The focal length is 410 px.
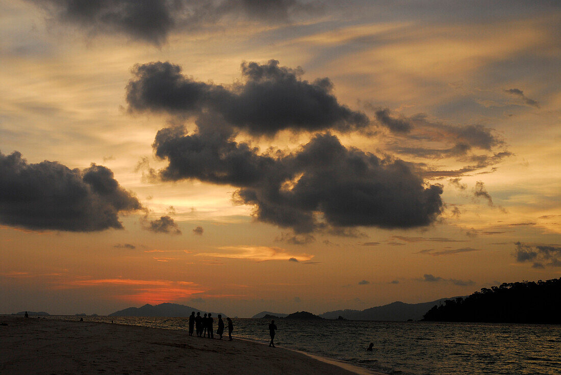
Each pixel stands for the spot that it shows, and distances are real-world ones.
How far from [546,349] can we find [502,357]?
22496mm

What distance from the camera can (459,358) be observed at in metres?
54.7

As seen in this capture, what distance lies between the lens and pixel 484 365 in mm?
48375

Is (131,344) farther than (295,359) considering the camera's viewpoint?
No

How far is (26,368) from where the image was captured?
1631 cm

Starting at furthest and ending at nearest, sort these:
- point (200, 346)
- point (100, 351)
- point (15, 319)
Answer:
point (15, 319), point (200, 346), point (100, 351)

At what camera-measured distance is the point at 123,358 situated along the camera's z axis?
21391 millimetres

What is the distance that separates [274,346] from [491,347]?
50259mm

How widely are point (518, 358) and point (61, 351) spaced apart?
60.5 m

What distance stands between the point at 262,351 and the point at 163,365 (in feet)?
64.4

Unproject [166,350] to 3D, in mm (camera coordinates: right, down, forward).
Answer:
(-7558, 10839, 27109)

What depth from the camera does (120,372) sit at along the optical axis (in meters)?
18.0

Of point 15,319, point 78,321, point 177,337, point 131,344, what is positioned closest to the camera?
point 131,344

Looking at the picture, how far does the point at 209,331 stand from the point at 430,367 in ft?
79.8

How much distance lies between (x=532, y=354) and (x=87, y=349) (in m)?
67.0

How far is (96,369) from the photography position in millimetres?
17750

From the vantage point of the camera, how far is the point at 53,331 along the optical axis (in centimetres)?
3000

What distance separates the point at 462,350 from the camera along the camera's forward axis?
226ft

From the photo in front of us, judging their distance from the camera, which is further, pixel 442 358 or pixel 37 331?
pixel 442 358

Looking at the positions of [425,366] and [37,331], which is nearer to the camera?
[37,331]

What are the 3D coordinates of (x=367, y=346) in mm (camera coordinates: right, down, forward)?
(15527, 28367, 73000)

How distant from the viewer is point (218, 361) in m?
26.2

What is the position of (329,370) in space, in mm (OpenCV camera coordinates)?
(3831, 14421, 32156)
